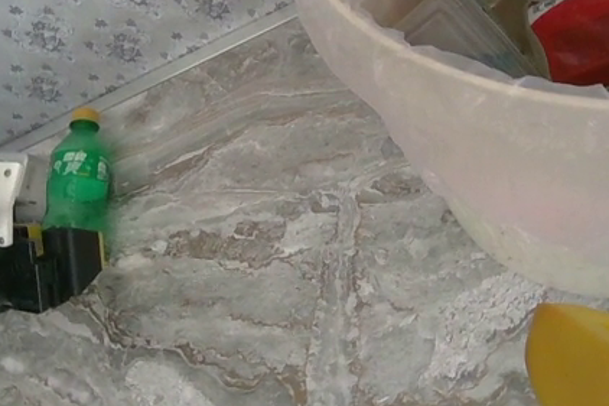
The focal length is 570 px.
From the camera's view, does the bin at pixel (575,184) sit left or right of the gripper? right
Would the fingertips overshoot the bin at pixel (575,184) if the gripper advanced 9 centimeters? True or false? true
